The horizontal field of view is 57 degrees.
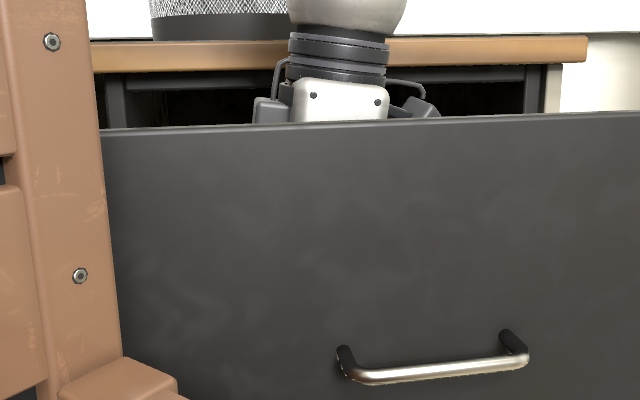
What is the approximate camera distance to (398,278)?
1.102ft

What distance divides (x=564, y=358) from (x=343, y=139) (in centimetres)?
20.0

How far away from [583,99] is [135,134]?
1.108 meters

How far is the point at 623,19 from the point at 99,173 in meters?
1.166

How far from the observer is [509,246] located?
1.126 feet

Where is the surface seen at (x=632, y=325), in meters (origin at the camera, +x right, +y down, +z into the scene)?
(0.197, 0.079, 0.371)

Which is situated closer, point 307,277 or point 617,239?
point 307,277

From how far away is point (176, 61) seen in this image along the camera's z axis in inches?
20.18

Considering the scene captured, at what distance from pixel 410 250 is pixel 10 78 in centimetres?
22.2

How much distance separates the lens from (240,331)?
1.073 feet

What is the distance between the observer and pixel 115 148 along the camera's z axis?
29.3cm

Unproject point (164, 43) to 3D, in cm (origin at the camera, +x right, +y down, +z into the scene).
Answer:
(-13.4, -13.5, 50.8)

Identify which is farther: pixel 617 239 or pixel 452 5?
pixel 452 5

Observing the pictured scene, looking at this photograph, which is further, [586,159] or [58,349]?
[586,159]

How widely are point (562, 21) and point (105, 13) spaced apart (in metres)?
0.811

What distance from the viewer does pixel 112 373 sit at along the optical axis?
20.8cm

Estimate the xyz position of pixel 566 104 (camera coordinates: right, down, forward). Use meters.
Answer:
(0.497, -0.192, 1.189)

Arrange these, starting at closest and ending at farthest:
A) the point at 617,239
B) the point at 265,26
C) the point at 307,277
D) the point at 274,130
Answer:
1. the point at 274,130
2. the point at 307,277
3. the point at 617,239
4. the point at 265,26

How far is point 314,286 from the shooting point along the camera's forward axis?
0.328m

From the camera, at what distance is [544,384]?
1.214ft

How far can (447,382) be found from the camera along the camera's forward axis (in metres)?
0.358

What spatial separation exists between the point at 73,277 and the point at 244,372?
0.511ft

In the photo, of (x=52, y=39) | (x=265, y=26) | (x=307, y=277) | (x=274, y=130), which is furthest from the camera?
(x=265, y=26)
